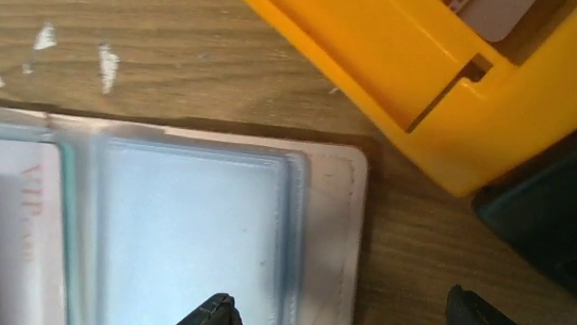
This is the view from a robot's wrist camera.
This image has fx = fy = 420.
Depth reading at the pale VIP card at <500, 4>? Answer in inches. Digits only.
3.9
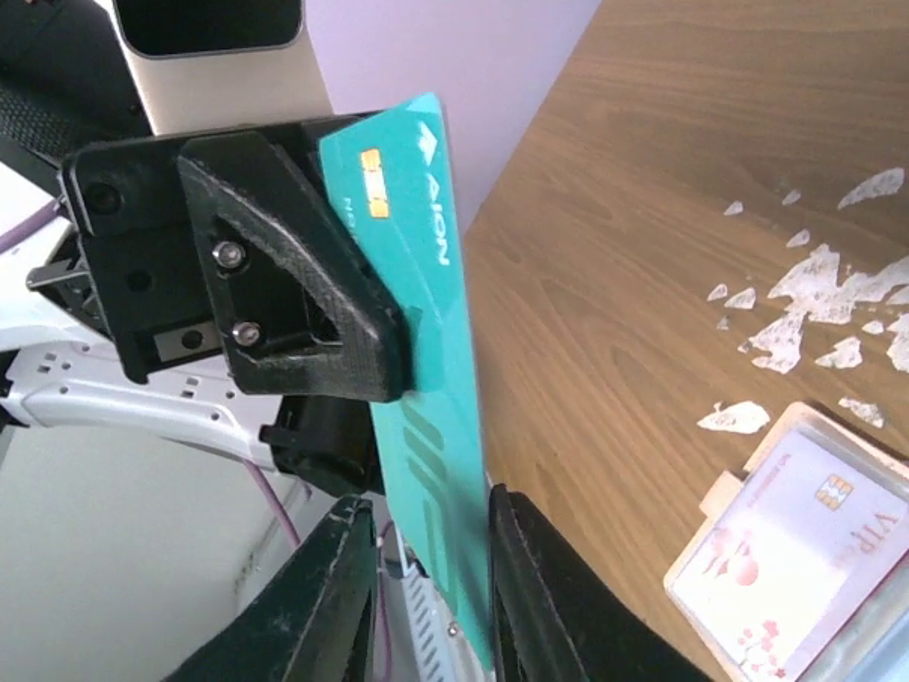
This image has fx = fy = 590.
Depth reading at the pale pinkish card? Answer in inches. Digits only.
8.6
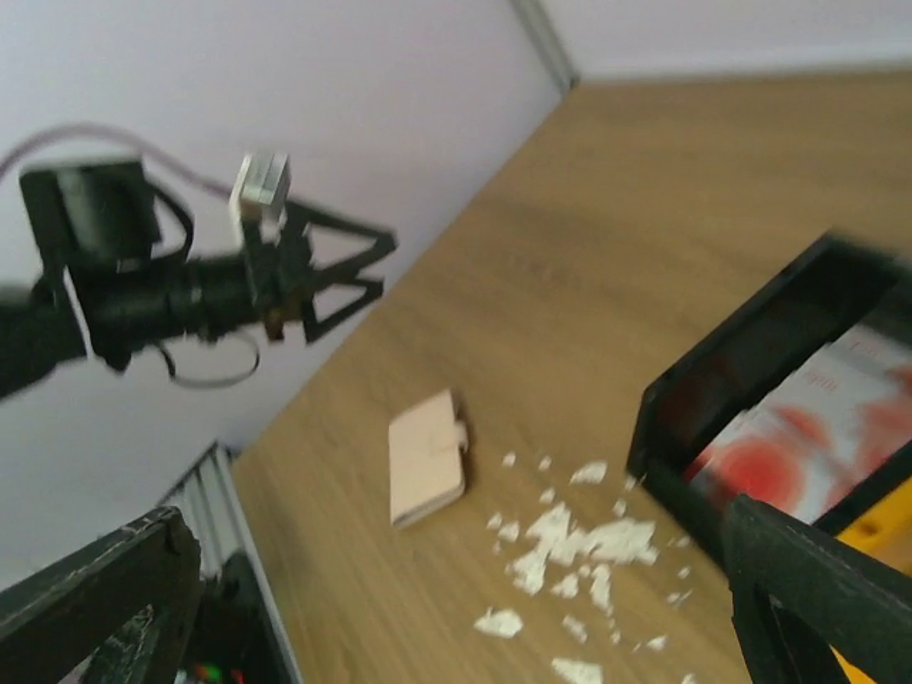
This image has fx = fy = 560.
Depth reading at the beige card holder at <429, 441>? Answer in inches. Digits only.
19.6
